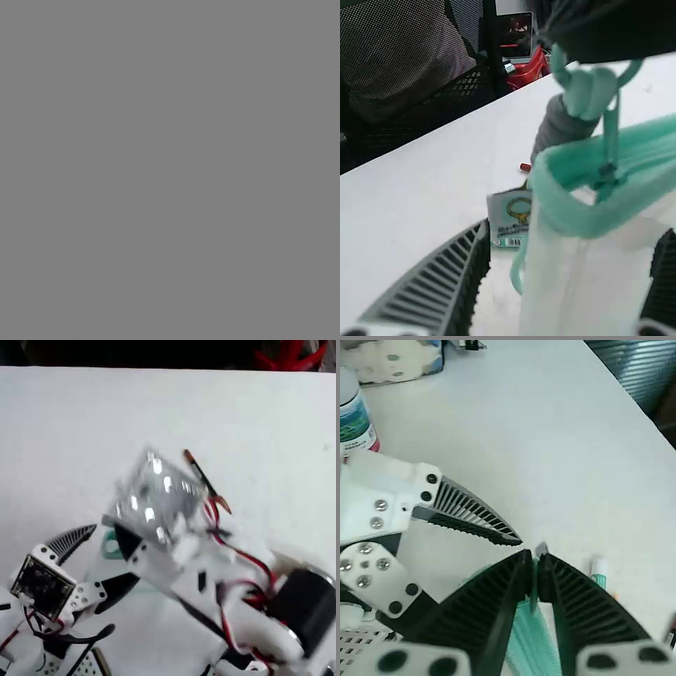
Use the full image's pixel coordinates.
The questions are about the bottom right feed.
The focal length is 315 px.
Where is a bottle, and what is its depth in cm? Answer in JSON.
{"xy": [342, 410], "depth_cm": 31.3}
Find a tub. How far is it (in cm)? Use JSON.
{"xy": [390, 357], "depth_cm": 44.7}
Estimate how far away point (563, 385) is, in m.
0.592
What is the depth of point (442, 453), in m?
0.456
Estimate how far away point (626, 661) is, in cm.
7.4
